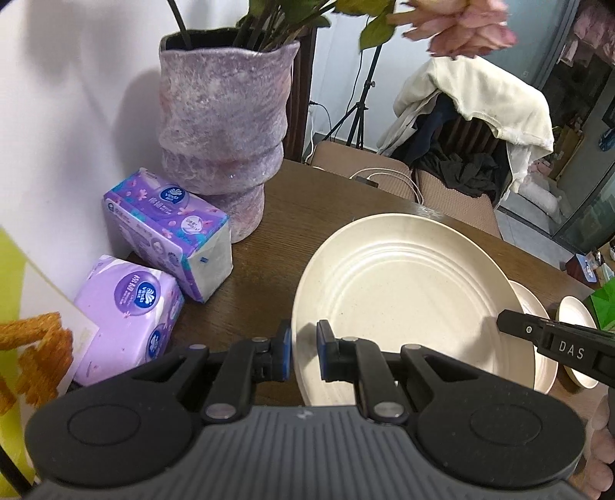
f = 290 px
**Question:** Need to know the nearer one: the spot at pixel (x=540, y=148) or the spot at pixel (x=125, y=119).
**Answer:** The spot at pixel (x=125, y=119).

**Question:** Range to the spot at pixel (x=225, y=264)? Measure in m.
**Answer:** 0.307 metres.

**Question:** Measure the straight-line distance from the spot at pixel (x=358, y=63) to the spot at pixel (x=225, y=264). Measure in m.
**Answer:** 1.360 metres.

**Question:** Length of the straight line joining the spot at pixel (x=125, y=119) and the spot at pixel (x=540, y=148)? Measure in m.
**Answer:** 1.394 metres.

